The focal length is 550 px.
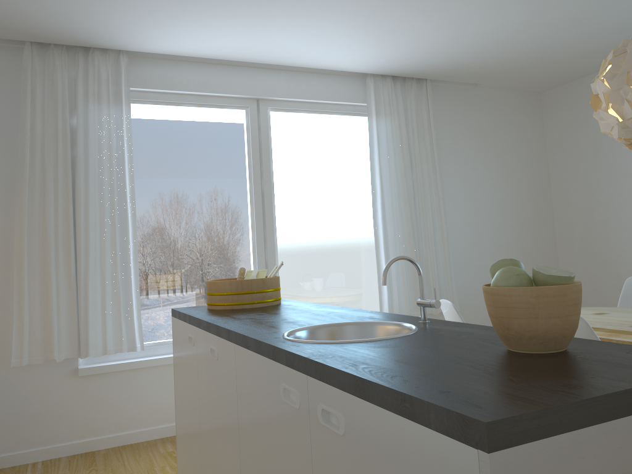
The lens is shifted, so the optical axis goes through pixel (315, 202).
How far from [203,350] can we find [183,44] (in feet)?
7.82

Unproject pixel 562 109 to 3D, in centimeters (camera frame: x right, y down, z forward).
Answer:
(244, -92, 541)

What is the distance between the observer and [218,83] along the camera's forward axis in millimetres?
4218

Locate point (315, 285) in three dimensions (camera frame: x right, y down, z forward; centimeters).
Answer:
(0, 68, 446)

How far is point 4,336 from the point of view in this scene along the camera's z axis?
3.45 m

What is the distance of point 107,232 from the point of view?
367cm

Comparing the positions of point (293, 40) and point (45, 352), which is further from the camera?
point (293, 40)

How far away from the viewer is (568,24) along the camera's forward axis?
3.89 meters

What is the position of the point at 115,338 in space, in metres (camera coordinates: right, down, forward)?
(-1.32, 0.90, 3.60)

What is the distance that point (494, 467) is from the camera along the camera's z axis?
0.72m

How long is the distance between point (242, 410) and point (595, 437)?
117cm

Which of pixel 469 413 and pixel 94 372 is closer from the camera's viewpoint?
pixel 469 413

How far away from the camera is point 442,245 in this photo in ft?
15.9

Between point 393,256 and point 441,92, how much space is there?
65.2 inches

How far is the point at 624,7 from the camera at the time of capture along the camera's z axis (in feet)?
12.0

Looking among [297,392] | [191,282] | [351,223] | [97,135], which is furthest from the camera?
[351,223]

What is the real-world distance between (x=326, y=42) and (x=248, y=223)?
1.49 meters

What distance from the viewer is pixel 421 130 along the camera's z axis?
193 inches

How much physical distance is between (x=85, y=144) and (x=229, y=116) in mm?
1107

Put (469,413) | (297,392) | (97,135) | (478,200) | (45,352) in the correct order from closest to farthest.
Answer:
(469,413)
(297,392)
(45,352)
(97,135)
(478,200)

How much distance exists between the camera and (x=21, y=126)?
11.7 ft

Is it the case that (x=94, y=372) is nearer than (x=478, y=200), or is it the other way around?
(x=94, y=372)

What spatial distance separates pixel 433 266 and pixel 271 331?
126 inches
